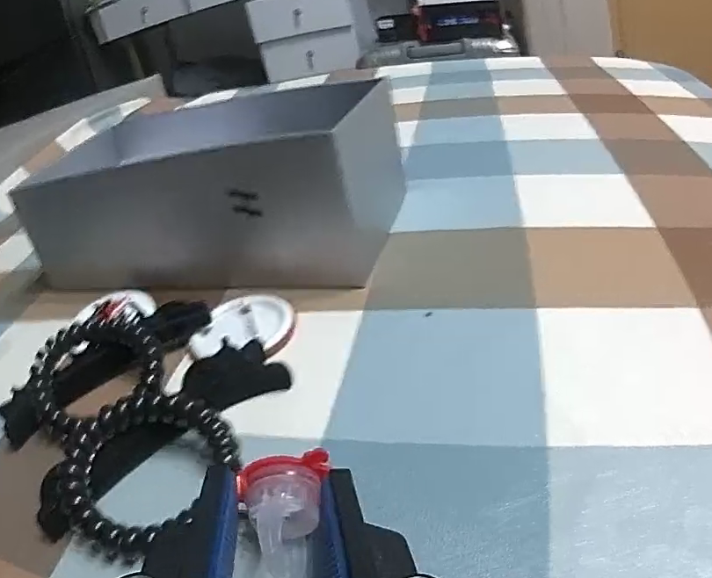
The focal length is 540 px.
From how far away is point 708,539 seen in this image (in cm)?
10.0

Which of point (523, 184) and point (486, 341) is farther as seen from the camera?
point (523, 184)

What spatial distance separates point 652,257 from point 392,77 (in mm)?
434

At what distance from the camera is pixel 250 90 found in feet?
2.171

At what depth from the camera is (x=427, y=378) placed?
0.166 meters

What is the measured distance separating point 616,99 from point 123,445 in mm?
440

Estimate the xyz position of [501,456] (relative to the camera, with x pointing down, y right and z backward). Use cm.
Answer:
(4.3, 3.9, -13.5)

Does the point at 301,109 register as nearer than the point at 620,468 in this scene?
No

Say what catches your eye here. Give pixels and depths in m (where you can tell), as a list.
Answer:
- coiled bands [121,422]
- clips [236,380]: 0.165 m

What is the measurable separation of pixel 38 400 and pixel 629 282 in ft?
0.733

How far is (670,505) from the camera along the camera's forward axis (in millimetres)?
111

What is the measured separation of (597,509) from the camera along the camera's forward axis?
0.116m

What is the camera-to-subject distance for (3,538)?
0.129 m

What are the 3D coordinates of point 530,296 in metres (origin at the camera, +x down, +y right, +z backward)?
(0.002, 0.064, -0.193)

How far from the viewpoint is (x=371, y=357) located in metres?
0.179

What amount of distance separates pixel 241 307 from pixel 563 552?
0.486 feet

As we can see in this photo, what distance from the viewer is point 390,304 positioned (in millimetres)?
203

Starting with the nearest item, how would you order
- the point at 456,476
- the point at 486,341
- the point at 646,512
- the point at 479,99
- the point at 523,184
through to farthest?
1. the point at 646,512
2. the point at 456,476
3. the point at 486,341
4. the point at 523,184
5. the point at 479,99
